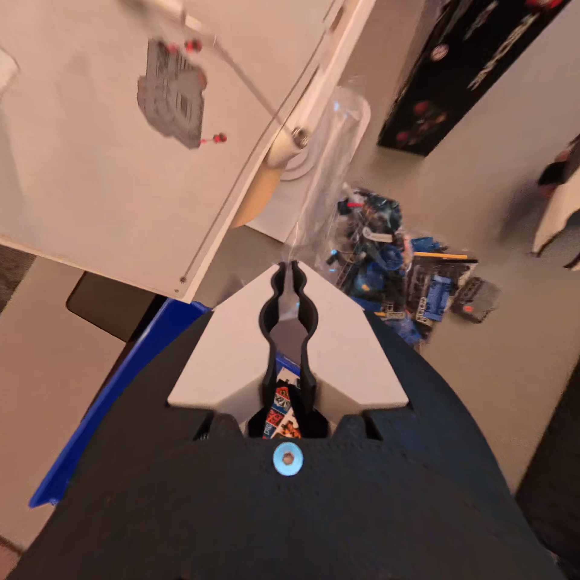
Q1. Find the distance between the spot at pixel (463,432) and the camera. Answer in cm.
A1. 5.7 cm

Q2. What distance is there between the spot at pixel (563,465) and the spot at pixel (382,126)? Answer in cm.
A2. 47.5 cm

Q3. what depth is the spot at pixel (222,277) at
Answer in cm.
A3. 31.6 cm

Q4. Of the two, the spot at pixel (14,231) and the spot at pixel (563,465), which is closest to the camera?
A4. the spot at pixel (14,231)

Q5. Can you tell if the spot at pixel (382,126) is more than 20 cm away from the camera? Reply YES or NO.
A5. YES

